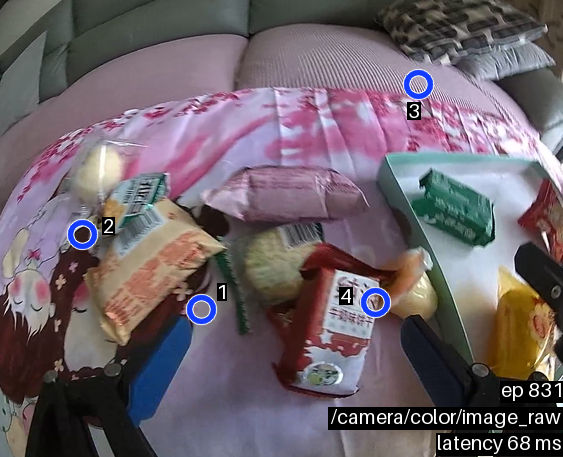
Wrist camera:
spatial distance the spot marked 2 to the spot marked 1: 14.7 centimeters
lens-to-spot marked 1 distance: 15.5 centimeters
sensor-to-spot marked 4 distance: 12.7 centimeters
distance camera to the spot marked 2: 18.4 centimeters
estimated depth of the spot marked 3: 35.3 centimeters
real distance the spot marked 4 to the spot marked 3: 42.7 centimeters
